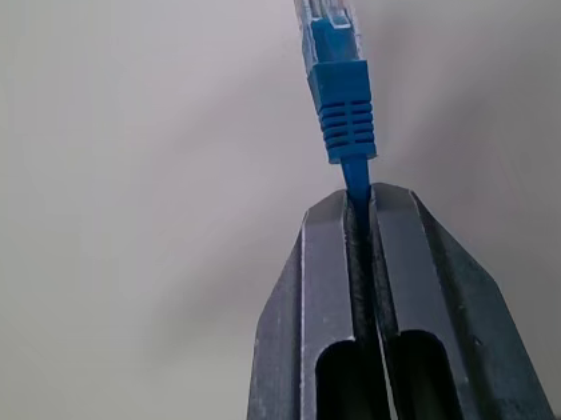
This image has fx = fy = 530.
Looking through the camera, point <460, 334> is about 62 mm away.
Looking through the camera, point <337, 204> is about 94 mm away.
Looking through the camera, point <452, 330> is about 63 mm away.
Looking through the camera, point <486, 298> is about 67 mm away.
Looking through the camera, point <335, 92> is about 97 mm away.
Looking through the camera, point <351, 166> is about 97 mm away.
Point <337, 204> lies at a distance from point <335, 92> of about 21 mm.
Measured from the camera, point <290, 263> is 79 mm away.
